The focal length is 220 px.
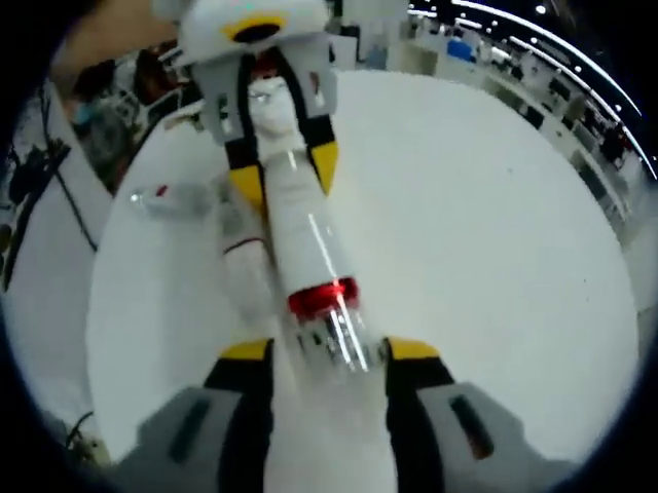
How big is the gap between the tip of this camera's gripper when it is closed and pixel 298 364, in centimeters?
3.7

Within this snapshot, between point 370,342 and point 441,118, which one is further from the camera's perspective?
point 441,118

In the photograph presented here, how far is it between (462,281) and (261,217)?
162 mm

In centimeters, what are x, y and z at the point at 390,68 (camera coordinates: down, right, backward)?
(-270.0, 92.9, -235.7)

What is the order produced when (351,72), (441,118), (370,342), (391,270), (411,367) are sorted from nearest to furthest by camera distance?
(411,367) < (370,342) < (391,270) < (441,118) < (351,72)

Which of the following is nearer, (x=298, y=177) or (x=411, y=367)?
(x=411, y=367)

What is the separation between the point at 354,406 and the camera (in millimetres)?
101

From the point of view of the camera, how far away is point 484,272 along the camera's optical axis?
0.475 feet

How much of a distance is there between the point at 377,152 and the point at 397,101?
7.93 inches

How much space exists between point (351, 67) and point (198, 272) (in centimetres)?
214.6

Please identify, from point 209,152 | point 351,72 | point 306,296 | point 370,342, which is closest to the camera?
point 306,296

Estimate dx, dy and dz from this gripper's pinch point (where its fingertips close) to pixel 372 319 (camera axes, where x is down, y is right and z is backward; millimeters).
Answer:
(-7, 17, -3)

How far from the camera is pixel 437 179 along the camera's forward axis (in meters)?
0.201

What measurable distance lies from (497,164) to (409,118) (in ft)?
0.503

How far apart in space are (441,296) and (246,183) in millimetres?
164

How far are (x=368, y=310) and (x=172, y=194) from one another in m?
0.194

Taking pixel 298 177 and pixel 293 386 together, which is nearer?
pixel 293 386

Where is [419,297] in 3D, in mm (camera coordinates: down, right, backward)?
(37, 63, -137)

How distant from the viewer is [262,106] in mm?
308

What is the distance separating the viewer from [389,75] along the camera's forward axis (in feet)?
1.442

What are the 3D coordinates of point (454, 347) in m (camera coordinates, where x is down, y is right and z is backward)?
(0.070, 0.086, -0.116)

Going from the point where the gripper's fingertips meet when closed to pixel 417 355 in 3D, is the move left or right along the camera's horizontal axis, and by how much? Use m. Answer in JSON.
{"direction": "right", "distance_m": 0.025}

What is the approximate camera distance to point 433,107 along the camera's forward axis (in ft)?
1.047

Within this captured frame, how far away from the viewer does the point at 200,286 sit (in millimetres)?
142

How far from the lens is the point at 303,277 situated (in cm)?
10.5

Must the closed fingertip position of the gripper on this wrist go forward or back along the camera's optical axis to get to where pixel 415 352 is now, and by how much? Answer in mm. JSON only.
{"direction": "back", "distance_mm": 50}

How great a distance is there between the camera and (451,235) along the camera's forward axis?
164 millimetres
